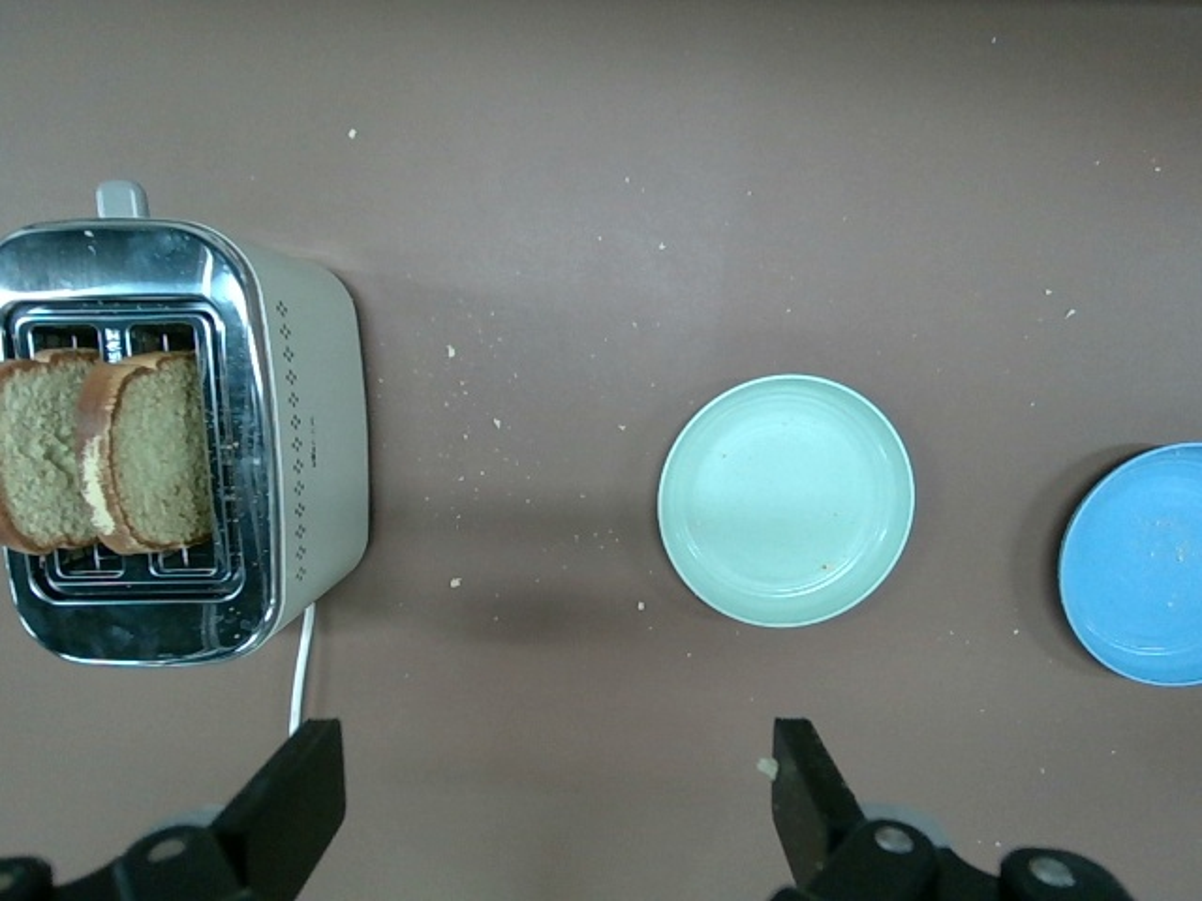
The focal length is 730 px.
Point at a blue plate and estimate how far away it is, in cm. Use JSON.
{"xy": [1142, 562], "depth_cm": 57.9}
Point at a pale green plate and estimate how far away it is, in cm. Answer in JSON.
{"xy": [785, 502], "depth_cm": 57.3}
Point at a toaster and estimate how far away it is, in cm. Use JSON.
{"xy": [308, 451], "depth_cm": 44.4}
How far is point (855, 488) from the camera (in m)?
0.570
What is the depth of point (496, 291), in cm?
55.7
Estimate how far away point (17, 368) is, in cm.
35.7
